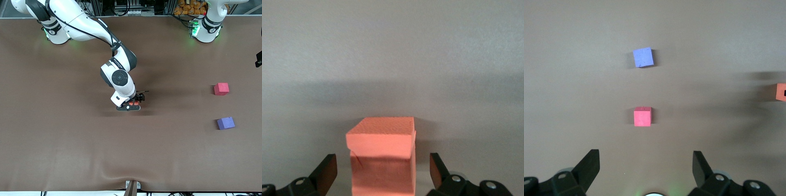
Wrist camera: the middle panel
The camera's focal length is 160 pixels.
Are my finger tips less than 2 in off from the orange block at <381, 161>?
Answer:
yes
